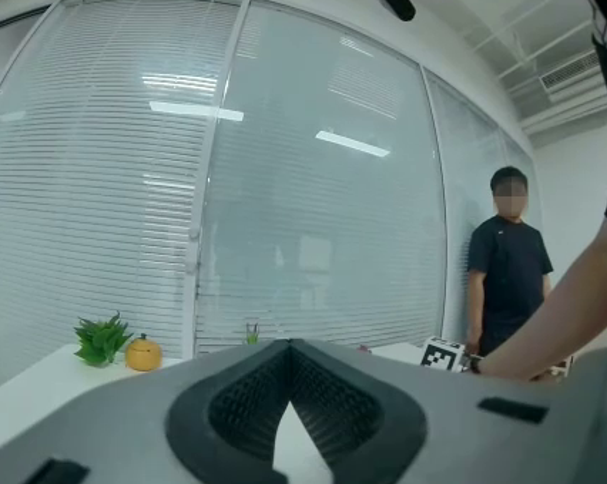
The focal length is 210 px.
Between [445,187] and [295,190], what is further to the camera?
[445,187]

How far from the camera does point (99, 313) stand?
0.452 metres

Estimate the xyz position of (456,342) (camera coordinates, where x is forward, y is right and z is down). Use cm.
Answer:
(104.3, 87.4, 57.4)

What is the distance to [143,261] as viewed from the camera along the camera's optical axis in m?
0.514

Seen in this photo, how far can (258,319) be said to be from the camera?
637mm

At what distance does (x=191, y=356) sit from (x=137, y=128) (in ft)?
2.384

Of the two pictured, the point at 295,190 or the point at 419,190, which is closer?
the point at 295,190

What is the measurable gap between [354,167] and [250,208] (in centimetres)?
43.5

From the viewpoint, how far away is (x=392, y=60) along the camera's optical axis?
980mm

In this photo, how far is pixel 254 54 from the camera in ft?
2.198

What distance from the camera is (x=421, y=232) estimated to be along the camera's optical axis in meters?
0.921

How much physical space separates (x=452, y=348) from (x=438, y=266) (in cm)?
78.7

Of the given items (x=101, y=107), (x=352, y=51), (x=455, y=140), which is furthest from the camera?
(x=455, y=140)

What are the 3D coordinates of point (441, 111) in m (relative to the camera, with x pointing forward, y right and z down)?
(1.111, 0.883, -0.805)

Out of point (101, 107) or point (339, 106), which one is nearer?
point (101, 107)

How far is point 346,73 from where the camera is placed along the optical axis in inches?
32.71

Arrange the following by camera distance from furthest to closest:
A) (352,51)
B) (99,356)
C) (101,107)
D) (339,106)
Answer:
(352,51)
(339,106)
(101,107)
(99,356)

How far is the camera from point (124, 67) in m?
0.485

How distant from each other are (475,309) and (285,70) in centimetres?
145.5

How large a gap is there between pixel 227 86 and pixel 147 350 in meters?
0.871

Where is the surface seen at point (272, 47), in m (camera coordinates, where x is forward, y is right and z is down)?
(0.702, -0.114, -0.820)

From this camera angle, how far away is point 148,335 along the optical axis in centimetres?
50.5

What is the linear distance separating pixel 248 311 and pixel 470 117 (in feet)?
6.523
